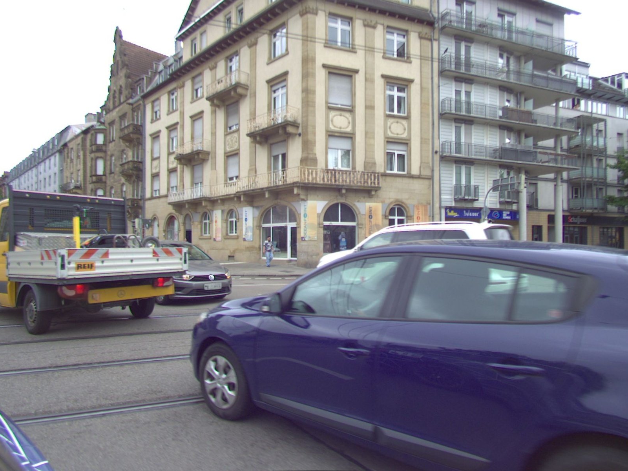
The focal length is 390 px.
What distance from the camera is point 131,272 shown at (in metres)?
6.19

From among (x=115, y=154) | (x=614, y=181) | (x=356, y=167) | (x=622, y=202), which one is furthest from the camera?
(x=115, y=154)

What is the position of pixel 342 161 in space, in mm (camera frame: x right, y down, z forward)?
(1770, -4378, 23751)

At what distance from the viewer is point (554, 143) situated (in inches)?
1382

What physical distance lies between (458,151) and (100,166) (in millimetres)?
40772

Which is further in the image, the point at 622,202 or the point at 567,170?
the point at 622,202

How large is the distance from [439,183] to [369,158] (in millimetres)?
5362

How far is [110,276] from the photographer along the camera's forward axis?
19.3 ft

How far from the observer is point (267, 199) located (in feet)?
81.5

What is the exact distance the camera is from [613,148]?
38.1 meters

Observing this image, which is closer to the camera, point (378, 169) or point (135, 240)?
point (135, 240)

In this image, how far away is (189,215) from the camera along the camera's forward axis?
31876 millimetres

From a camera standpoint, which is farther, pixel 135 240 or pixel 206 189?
pixel 206 189

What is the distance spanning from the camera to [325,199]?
74.1 feet

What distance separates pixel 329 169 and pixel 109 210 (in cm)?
1545

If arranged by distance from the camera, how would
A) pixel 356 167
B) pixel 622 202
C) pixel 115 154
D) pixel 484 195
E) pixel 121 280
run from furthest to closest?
pixel 115 154 → pixel 622 202 → pixel 484 195 → pixel 356 167 → pixel 121 280

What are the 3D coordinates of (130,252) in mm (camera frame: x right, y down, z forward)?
(-2902, 254, 6218)

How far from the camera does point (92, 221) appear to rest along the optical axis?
7.75 metres

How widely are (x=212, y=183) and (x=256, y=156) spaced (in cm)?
515

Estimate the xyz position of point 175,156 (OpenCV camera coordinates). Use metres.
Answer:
(-12.01, -6.65, 34.01)

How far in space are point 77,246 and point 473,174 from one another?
25386mm

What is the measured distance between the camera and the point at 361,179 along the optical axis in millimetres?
23044

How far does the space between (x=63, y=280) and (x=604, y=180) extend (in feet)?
140
